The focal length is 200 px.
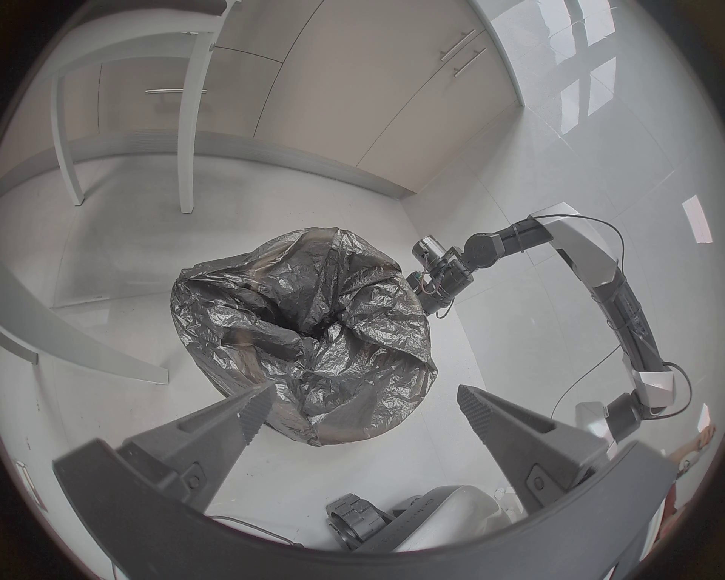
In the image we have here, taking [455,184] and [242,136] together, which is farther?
[455,184]

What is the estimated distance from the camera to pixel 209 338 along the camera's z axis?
10.7cm

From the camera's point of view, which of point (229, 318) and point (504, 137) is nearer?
point (229, 318)

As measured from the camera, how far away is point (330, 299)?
0.822ft

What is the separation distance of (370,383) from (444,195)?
927 mm

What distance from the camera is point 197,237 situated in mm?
346

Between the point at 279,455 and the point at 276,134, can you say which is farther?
the point at 276,134

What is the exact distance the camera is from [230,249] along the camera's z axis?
38.8cm

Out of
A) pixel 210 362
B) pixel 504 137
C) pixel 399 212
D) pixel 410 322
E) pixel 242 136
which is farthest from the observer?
pixel 399 212

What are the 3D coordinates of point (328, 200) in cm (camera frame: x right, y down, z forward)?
(-12.4, -32.7, 66.7)

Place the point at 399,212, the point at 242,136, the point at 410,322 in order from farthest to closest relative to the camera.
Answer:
the point at 399,212, the point at 242,136, the point at 410,322

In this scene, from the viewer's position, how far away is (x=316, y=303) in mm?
246

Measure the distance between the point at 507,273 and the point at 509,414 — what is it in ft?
2.693

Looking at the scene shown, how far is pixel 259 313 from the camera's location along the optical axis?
14.5cm

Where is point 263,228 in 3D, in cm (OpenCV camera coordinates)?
(-25.7, -16.2, 46.3)

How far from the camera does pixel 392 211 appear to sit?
3.018 ft

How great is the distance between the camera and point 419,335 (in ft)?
0.822

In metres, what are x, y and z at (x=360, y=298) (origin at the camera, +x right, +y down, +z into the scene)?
(-0.003, 0.012, 0.263)

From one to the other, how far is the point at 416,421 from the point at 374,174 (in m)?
0.892

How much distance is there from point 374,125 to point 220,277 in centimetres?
67.2

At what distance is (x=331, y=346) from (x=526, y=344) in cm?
80.9

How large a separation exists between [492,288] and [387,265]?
0.690 m

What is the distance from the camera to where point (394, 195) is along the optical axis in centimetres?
97.6
